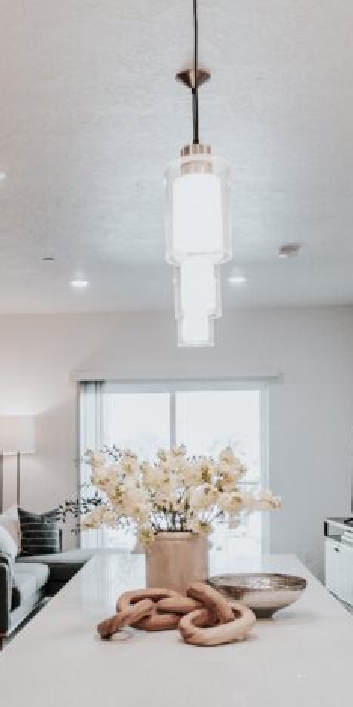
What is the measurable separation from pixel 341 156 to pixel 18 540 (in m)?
4.58

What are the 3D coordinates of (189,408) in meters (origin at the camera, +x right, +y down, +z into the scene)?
(0.12, 0.55, 8.01)

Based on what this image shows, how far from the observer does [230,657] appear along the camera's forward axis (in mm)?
1768

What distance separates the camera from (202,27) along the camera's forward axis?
2.70 m

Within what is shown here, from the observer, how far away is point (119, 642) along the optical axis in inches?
74.8

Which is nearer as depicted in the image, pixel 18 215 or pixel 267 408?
pixel 18 215

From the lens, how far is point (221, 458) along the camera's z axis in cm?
231

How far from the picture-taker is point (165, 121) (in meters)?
3.42

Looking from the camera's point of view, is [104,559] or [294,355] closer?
[104,559]

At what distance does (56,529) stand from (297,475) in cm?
235

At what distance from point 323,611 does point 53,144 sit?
228 cm

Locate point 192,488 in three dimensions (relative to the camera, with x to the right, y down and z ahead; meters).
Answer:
(0.04, 0.37, 2.23)

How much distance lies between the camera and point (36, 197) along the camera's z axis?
14.1 feet

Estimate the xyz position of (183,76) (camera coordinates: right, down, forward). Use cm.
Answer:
(2, -94, 299)

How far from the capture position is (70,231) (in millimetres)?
4979

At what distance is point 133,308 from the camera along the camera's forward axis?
7813mm

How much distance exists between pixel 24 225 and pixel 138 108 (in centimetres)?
173

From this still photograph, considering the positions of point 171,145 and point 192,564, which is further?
point 171,145

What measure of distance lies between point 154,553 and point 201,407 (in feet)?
18.9

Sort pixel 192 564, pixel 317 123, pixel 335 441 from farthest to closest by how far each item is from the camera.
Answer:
1. pixel 335 441
2. pixel 317 123
3. pixel 192 564

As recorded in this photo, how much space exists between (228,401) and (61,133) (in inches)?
188

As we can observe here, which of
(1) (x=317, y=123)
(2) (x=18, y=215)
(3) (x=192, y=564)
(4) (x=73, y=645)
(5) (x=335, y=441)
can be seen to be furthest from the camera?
(5) (x=335, y=441)

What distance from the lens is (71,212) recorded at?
458cm
